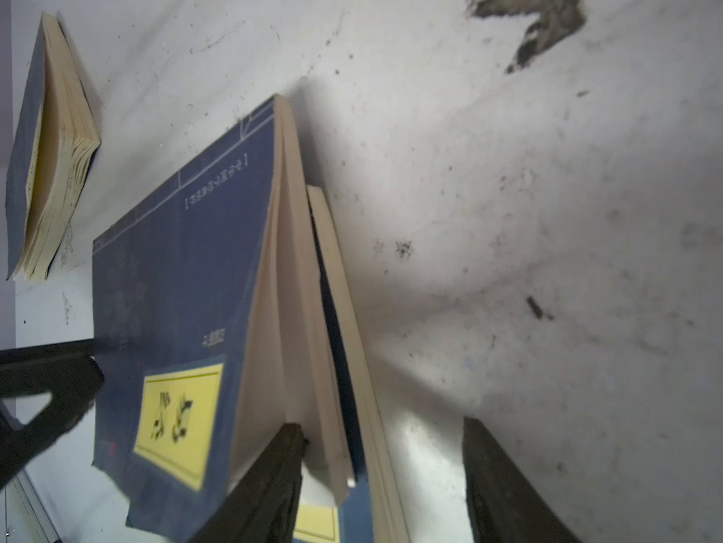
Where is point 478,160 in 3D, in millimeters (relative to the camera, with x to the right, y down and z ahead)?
(36, -32, 90)

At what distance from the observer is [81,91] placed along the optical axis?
244 millimetres

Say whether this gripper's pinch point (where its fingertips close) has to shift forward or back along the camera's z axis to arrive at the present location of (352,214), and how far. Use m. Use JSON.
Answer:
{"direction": "forward", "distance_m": 0.020}

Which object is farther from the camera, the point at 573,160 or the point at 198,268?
the point at 198,268

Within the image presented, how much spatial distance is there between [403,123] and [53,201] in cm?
30.2

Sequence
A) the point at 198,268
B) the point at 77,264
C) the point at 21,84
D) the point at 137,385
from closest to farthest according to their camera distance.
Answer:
1. the point at 198,268
2. the point at 137,385
3. the point at 77,264
4. the point at 21,84

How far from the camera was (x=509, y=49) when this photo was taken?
0.08 meters

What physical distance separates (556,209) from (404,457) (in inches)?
3.63

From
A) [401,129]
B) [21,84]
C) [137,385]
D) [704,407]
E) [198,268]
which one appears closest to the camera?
[704,407]

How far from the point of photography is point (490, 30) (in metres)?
0.09

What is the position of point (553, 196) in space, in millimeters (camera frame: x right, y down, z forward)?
(53, -19, 80)

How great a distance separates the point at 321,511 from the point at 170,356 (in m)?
0.09

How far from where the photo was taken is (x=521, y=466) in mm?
89

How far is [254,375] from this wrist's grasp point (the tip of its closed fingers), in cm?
4.3

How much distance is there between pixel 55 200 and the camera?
0.847 ft

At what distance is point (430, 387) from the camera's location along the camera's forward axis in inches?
4.07

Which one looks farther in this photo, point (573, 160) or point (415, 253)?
point (415, 253)

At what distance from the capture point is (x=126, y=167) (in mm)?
215

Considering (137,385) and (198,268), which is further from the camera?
(137,385)

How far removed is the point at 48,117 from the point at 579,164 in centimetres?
34.1

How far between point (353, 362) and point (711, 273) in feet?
0.32

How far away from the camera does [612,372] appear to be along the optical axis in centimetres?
7.5

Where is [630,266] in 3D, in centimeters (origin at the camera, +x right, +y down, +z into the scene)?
(6.7, -0.1, 7.2)

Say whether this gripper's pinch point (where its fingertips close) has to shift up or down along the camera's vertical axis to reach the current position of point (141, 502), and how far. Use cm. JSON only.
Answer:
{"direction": "down", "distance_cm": 4.9}

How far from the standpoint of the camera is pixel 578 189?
0.251 ft

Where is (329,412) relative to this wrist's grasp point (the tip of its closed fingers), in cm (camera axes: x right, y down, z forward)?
(-1.4, -0.8, -0.3)

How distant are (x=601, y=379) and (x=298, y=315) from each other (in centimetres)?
8.6
